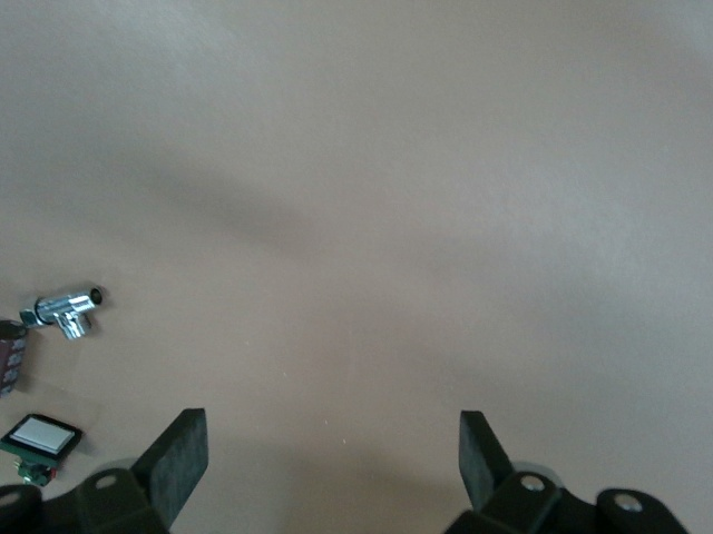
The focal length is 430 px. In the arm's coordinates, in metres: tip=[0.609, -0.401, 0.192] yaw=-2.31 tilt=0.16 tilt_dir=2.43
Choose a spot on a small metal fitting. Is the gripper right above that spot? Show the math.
Small metal fitting: pixel (65, 310)
Where the gripper would land: (346, 289)
Offset right in the image ≈ -0.225 m
Offset up in the image ≈ -0.007 m
Image right, in the arm's axes = (cos(yaw), sin(yaw)) = (cos(-2.31), sin(-2.31)) = (-0.674, -0.739)
Image up, in the arm's axes = (-sin(yaw), cos(yaw)) = (0.739, -0.674)
Move = offset right × image right + offset up × image up = -0.225 × (-0.674, -0.739) + (-0.007) × (0.739, -0.674) = (0.146, 0.171) m
Goal = tip + move = (0.609, -0.401) + (0.146, 0.171) = (0.755, -0.230) m
Length of the move = √(0.146² + 0.171²) = 0.225 m
Lined up (within 0.02 m)? 0.225 ≥ 0.02, so no
